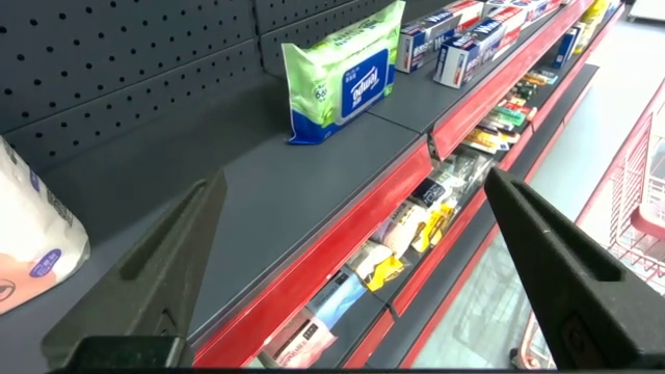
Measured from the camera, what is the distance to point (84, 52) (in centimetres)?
37.9

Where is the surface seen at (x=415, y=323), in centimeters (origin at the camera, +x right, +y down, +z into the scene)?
(26.1, 40.5, 105.7)

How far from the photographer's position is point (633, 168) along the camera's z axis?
0.75m

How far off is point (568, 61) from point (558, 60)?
7.7 centimetres

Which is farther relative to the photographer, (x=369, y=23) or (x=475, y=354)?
(x=475, y=354)

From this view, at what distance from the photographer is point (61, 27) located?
35.7 centimetres

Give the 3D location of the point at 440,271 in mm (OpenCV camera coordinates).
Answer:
(374, 269, 1168)

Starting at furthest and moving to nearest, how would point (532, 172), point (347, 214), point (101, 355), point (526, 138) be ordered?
point (532, 172), point (526, 138), point (347, 214), point (101, 355)

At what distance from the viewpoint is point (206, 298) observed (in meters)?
0.26

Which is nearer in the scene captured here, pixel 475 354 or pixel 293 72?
pixel 293 72

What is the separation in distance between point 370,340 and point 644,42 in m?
3.48

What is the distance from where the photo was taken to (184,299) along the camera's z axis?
0.310 feet

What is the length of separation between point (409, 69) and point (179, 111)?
1.141ft

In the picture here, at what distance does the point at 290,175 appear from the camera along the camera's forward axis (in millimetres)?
365

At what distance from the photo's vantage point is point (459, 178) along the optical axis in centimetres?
84.0

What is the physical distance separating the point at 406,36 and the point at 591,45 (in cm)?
156.0

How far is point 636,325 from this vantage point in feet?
0.22

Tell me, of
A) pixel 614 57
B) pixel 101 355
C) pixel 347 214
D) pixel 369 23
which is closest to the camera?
pixel 101 355

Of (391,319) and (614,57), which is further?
(614,57)

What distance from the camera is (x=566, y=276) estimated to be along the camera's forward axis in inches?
3.30

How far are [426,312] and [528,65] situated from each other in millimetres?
765

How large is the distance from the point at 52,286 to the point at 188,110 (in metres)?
0.28

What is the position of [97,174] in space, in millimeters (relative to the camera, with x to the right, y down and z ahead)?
(-264, -22, 383)
